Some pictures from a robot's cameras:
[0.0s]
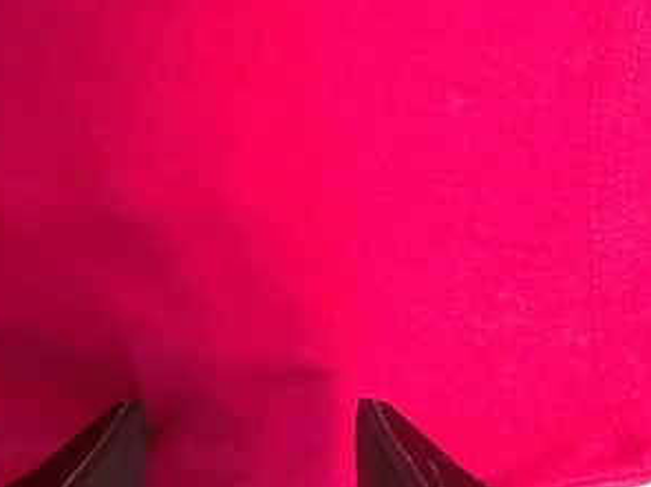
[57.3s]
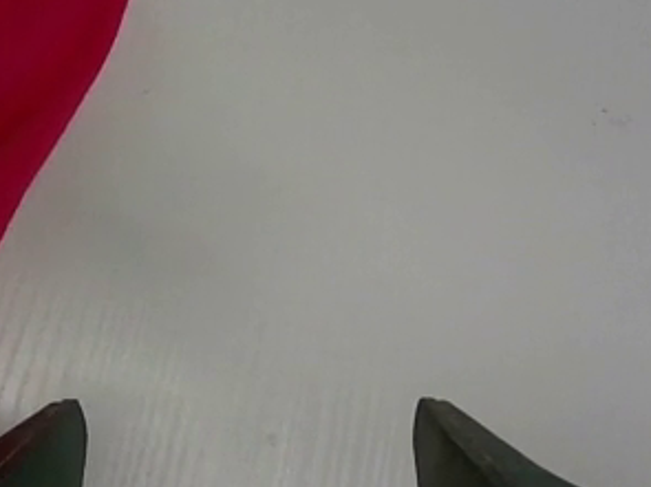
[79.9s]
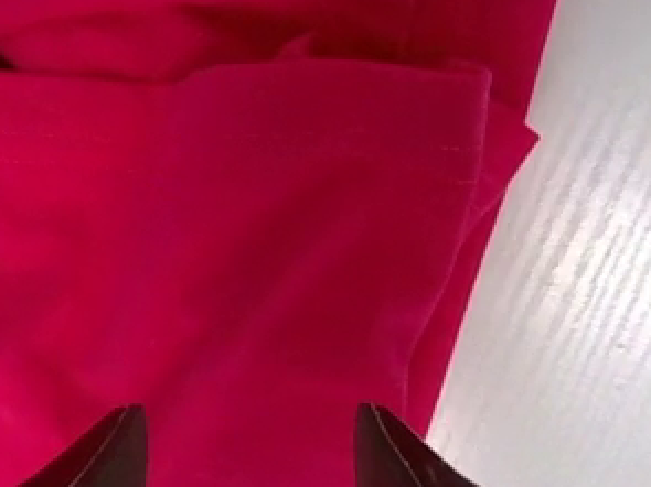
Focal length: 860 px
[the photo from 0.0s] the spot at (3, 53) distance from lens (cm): 14
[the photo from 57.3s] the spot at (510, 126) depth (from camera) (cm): 31
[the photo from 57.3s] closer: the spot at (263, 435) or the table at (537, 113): spot at (263, 435)
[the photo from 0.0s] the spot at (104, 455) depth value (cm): 11
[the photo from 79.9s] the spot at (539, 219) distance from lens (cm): 22
